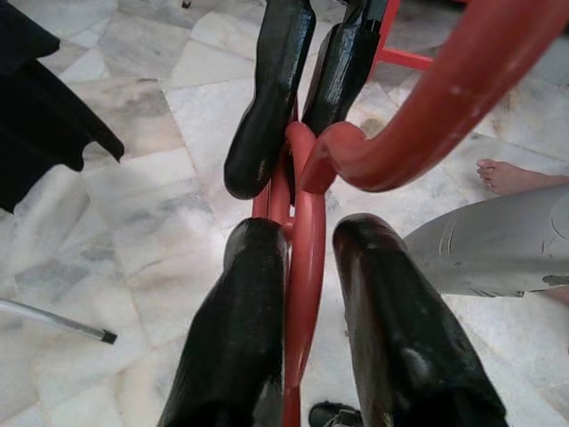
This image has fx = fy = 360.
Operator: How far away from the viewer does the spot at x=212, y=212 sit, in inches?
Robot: 37.5 inches
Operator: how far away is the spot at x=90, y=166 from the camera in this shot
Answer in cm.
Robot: 101.8 centimeters
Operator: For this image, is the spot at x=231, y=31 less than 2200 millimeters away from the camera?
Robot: Yes
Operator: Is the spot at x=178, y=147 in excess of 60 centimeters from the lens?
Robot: Yes
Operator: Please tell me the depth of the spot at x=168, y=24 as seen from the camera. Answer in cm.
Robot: 119.2 centimeters
